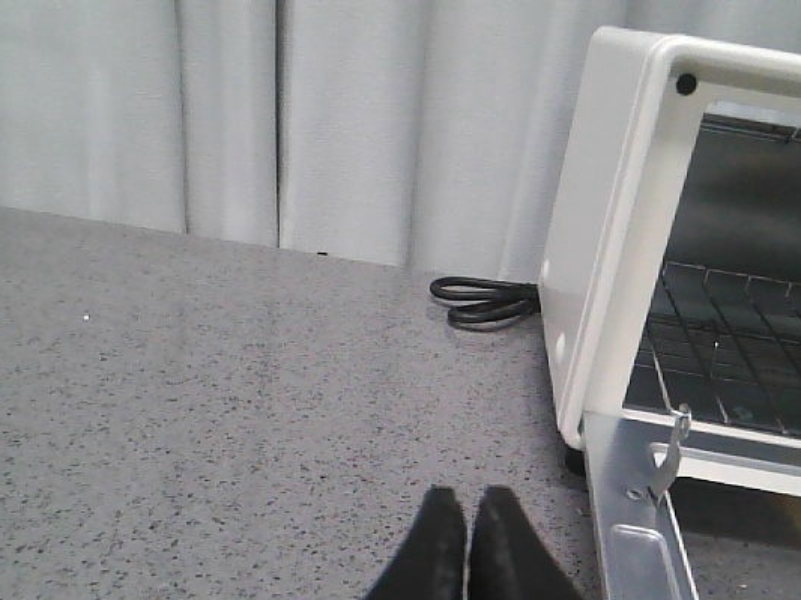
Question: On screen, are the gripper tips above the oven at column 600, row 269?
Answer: No.

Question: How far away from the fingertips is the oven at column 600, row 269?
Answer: 214 millimetres.

